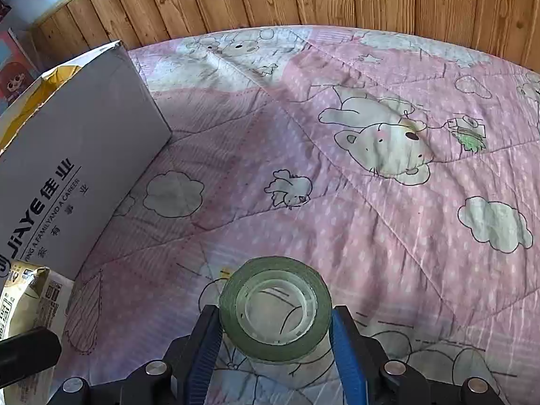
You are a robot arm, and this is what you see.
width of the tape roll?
4.7 centimeters.
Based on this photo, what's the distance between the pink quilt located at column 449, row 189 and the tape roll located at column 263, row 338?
16.8 centimeters.
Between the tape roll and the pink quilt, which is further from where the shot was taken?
The pink quilt.
